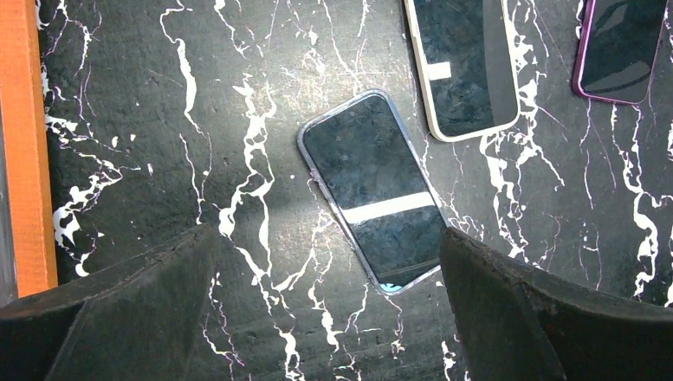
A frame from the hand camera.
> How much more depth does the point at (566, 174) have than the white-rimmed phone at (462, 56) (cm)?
4.6
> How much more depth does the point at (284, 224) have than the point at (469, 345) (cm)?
16.3
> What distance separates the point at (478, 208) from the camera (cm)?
31.2
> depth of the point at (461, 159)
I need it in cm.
30.3
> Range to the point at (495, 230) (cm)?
31.8
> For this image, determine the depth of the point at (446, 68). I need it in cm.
27.9
